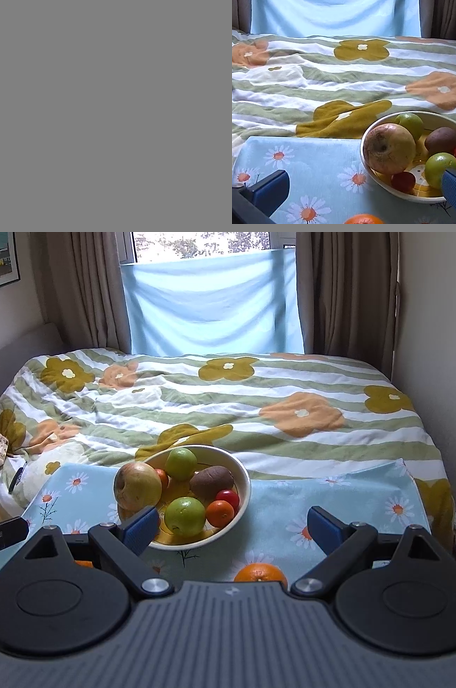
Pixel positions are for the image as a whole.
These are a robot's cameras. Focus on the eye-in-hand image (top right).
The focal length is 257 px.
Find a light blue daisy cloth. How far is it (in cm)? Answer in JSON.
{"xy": [318, 161], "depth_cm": 41.2}
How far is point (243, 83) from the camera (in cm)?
97.3
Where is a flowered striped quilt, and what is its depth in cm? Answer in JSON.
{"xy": [318, 83], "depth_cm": 99.0}
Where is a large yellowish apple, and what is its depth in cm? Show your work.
Pixel: (389, 148)
Endpoints: (364, 157), (414, 141)
Size in the image = √((414 − 364)² + (157 − 141)²) = 52 px
Real size ≈ 7.1 cm
Depth = focal length × real size ÷ size in the image = 257 × 7.1 ÷ 52 = 35.1 cm
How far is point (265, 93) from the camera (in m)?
0.923
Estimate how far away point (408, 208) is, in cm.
34.0
